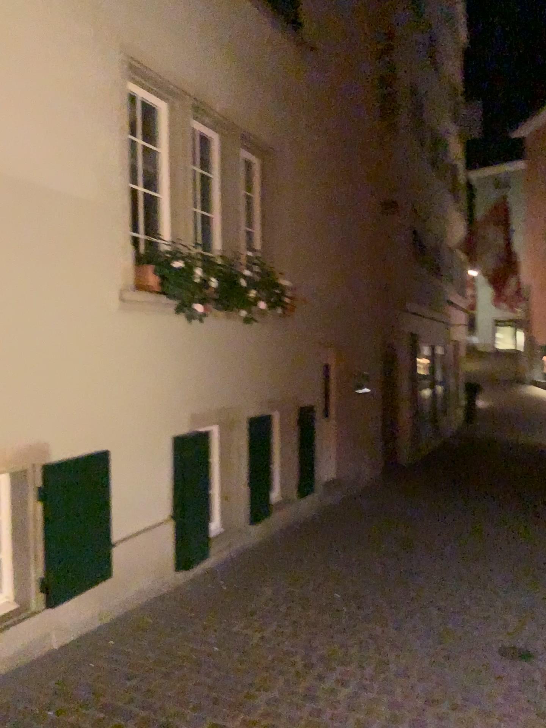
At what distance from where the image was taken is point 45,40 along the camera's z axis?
3434mm

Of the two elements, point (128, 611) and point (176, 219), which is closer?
point (128, 611)

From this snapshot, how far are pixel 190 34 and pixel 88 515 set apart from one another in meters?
3.85

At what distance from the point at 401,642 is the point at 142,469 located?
2028 millimetres

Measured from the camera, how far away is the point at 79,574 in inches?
144

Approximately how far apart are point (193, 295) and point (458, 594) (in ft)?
9.59

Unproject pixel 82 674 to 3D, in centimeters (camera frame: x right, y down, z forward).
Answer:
(-101, 169, 323)

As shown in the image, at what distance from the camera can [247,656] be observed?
11.4ft

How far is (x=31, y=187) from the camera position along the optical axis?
3.36m

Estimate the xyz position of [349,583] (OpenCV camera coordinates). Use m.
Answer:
(0.60, 1.74, 4.65)

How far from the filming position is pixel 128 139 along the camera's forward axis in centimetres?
415

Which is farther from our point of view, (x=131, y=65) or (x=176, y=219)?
(x=176, y=219)

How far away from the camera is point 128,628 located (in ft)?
12.5

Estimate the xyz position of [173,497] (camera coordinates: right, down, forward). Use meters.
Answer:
(-0.73, 1.05, 4.51)

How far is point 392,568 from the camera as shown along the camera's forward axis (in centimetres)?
494

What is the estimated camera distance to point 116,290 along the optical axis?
401 cm

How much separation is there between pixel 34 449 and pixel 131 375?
0.92m

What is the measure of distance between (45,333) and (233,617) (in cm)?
219

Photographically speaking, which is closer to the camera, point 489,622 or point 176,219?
point 489,622

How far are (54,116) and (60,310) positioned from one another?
1.11 m

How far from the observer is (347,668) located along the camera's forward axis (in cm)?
335
